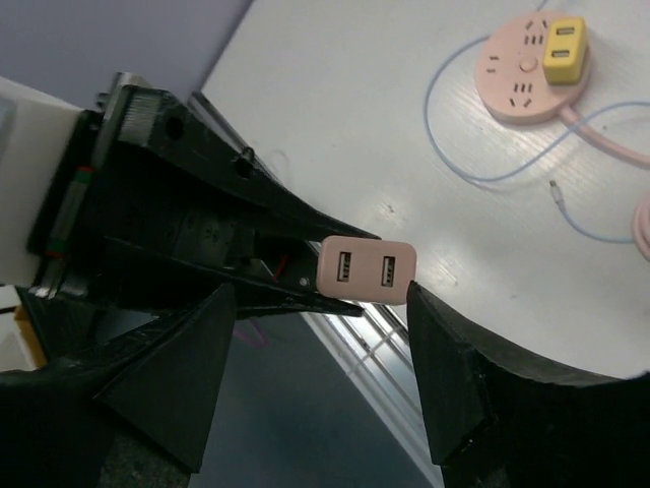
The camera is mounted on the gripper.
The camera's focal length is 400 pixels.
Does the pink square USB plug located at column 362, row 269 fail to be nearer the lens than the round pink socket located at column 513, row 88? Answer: No.
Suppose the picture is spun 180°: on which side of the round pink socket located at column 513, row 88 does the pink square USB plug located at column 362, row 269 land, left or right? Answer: Right.
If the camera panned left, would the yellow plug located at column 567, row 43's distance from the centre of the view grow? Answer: Yes.
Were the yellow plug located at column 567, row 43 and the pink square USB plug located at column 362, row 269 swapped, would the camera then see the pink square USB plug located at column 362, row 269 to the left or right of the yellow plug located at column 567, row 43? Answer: Right.
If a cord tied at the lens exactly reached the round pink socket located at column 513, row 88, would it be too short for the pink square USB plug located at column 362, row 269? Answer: No.
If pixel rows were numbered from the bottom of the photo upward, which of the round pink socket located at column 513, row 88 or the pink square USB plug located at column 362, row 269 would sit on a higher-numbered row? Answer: The round pink socket.
